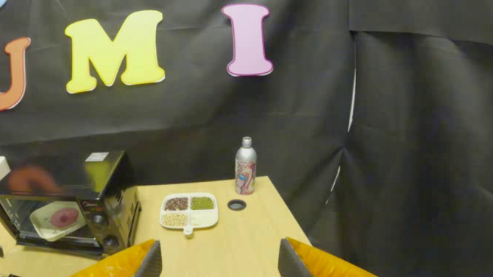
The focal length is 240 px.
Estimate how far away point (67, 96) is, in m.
0.69
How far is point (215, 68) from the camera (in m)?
0.76
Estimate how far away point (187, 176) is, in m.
0.90
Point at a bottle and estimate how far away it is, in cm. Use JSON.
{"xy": [245, 160], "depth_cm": 67.8}
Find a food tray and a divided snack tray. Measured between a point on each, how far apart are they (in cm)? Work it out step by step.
Food tray: at (45, 229), depth ≈ 44.6 cm
Divided snack tray: at (199, 218), depth ≈ 59.7 cm
Gap across the image ≈ 38.3 cm
Depth gap = 59.7 − 44.6 = 15.1 cm
Total distance = √(gap across the image² + depth gap²) = √(38.3² + 15.1²) = 41.2 cm
